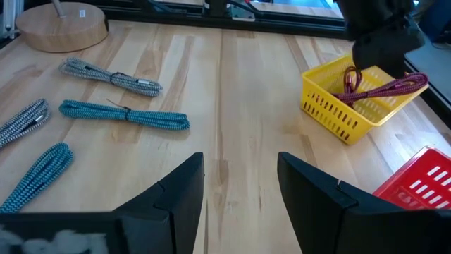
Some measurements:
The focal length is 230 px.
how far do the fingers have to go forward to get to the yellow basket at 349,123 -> Looks like 6.6 in.
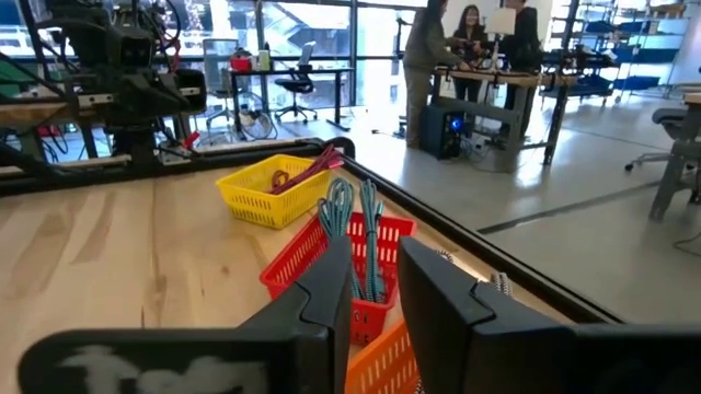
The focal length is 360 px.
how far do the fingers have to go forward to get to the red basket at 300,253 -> Looks like 8.2 in.
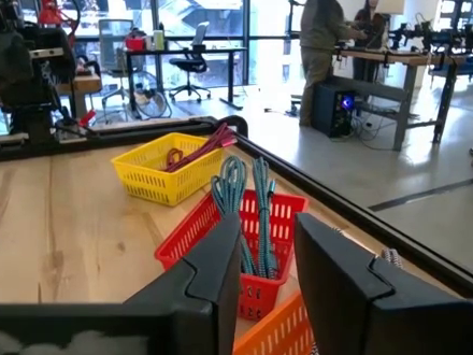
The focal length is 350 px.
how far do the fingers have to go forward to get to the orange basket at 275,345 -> Looks like 3.0 in.
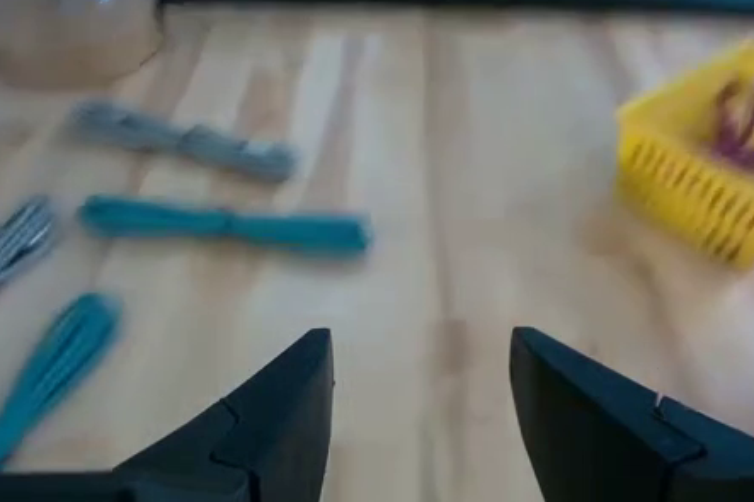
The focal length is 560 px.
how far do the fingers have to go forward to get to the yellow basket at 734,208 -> Looks like 7.1 in.
